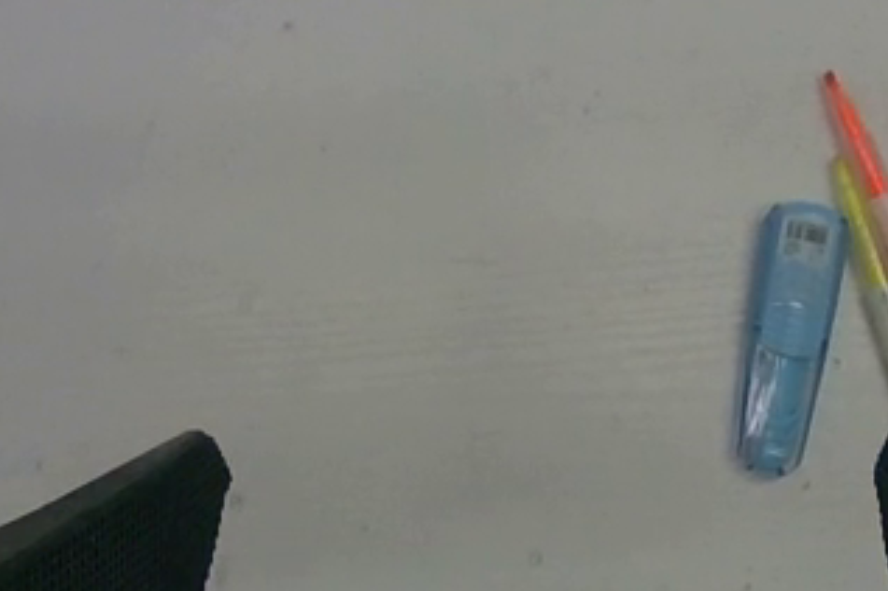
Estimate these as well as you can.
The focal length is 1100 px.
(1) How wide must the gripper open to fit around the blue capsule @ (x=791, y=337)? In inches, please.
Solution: The blue capsule @ (x=791, y=337) is roughly 1.0 in across.
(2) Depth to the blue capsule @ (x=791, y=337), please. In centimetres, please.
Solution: The blue capsule @ (x=791, y=337) has a depth from the camera of 33.2 cm.
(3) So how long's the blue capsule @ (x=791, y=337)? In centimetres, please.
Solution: From one end to the other, the blue capsule @ (x=791, y=337) is roughly 8.5 cm.
